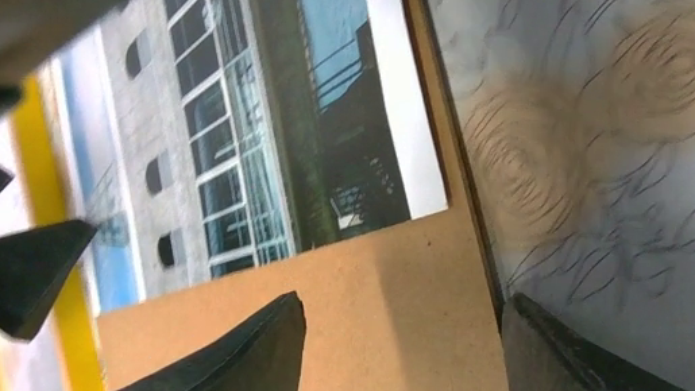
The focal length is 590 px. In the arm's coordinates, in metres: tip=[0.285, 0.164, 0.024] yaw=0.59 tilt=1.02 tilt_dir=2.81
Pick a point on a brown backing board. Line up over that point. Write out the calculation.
Brown backing board: at (393, 286)
Where the gripper would land: (451, 294)
Error right in the picture: about -0.023 m
Error up in the picture: about -0.002 m
Picture right, in the arm's axes = (cos(yaw), sin(yaw)) = (cos(0.59), sin(0.59)) = (0.831, 0.556)
Picture up, in the arm's axes = (-sin(yaw), cos(yaw)) = (-0.556, 0.831)
Move = error right * picture right + error up * picture up = -0.023 * (0.831, 0.556) + (-0.002) * (-0.556, 0.831) = (-0.018, -0.014) m
Target = tip + move = (0.285, 0.164) + (-0.018, -0.014) = (0.267, 0.150) m
Distance to move = sqrt((-0.018)^2 + (-0.014)^2) = 0.023 m
Lined up to begin with (within 0.02 m)? 0.023 >= 0.02, so no
